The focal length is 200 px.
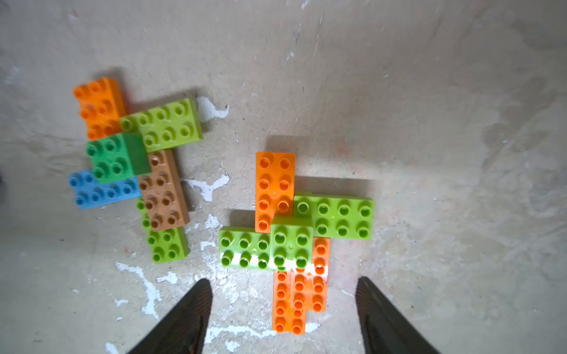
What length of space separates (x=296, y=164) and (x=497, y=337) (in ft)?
0.781

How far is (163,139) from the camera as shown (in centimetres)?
16.2

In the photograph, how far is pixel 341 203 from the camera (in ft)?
0.524

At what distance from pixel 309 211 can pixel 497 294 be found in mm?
185

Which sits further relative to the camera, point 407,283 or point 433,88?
point 407,283

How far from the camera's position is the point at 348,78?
6.51 inches

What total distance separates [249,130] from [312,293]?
0.145 metres

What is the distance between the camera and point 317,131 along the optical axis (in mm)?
173

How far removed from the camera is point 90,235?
0.207 meters

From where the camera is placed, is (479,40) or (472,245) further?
(472,245)

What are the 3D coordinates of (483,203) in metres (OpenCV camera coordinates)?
(0.170, 0.022, 0.168)

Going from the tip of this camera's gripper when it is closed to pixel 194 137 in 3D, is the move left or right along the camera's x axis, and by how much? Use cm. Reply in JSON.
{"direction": "left", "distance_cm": 7.2}

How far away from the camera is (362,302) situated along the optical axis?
0.293ft

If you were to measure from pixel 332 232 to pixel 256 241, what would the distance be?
6.4cm

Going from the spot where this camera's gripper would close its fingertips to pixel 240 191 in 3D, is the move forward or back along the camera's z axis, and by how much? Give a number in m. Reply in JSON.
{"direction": "forward", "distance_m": 0.091}

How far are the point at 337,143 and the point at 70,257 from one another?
0.978 feet

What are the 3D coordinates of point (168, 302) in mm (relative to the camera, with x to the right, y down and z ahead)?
(-120, 124, 210)

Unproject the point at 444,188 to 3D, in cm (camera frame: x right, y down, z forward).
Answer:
(13.8, 1.0, 17.0)

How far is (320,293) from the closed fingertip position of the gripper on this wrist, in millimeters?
95

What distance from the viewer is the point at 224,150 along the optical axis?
0.599 feet

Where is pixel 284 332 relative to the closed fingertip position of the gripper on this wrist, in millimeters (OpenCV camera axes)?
(2, 97, 106)

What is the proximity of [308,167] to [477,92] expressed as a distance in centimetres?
14.4

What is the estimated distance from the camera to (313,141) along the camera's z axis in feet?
0.573

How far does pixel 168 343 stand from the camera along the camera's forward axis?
2.45 inches
